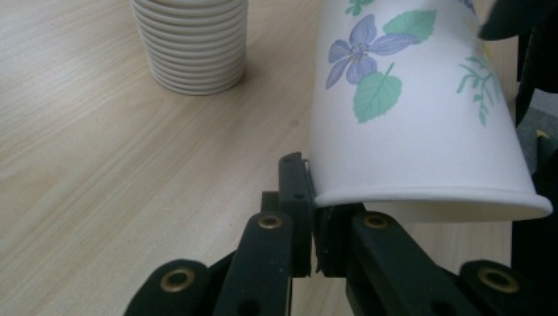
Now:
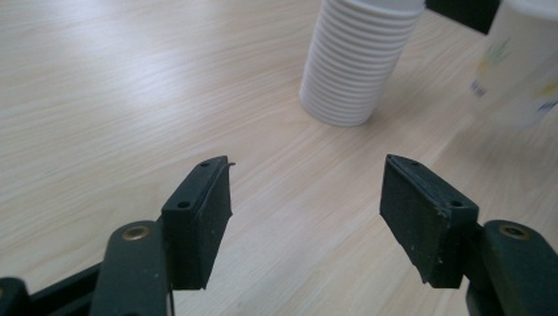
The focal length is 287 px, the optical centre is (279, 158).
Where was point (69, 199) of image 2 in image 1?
out of view
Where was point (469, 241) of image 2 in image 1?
on the gripper
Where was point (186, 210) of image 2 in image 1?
on the gripper
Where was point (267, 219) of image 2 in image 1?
[105, 248]
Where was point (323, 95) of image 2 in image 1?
[167, 61]
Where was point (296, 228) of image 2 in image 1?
[147, 249]
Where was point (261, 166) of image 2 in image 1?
[95, 176]
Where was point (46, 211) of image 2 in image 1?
out of view
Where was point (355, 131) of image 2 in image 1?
[226, 96]
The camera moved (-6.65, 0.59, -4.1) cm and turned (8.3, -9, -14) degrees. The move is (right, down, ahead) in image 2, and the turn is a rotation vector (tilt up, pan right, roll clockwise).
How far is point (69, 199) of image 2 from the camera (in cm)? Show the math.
Same point in image 1: out of view, so can't triangulate
Depth by eye ≈ 17.4 cm
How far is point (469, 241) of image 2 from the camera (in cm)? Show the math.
Same point in image 1: it moves with the camera, so can't triangulate
Depth by eye ≈ 6.1 cm
